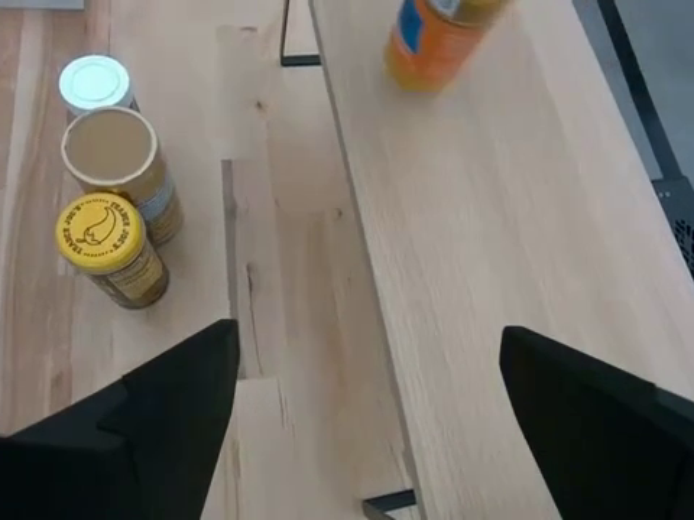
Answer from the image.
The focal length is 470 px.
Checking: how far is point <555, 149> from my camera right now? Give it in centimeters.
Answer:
Estimated at 30.5 cm.
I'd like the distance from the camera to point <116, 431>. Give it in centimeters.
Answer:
5.8 cm or so.
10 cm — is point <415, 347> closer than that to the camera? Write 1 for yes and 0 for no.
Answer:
0
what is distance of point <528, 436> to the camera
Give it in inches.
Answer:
About 3.8 in from the camera.
